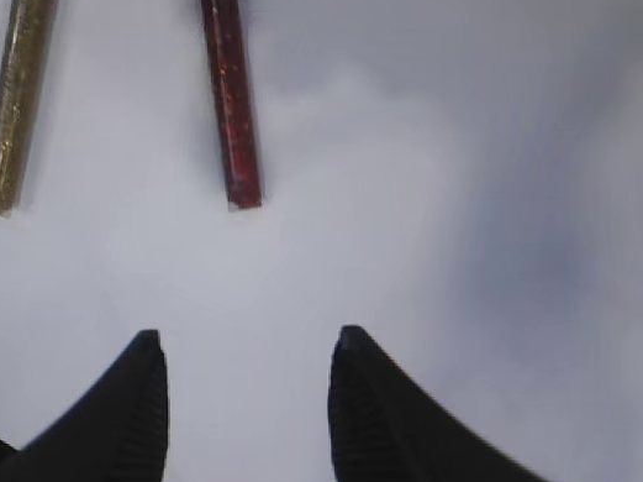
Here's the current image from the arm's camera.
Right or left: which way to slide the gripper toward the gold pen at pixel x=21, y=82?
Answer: Left for the gold pen at pixel x=21, y=82.
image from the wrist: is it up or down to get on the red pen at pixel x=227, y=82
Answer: Should be up.
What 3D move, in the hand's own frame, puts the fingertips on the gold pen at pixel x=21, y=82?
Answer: Go 8.4 centimetres left, 2.3 centimetres up and 14.1 centimetres forward.
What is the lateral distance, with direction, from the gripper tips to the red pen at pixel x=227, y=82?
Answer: My estimate is 0.4 centimetres left.
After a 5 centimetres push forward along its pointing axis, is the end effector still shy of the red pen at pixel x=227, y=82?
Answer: yes
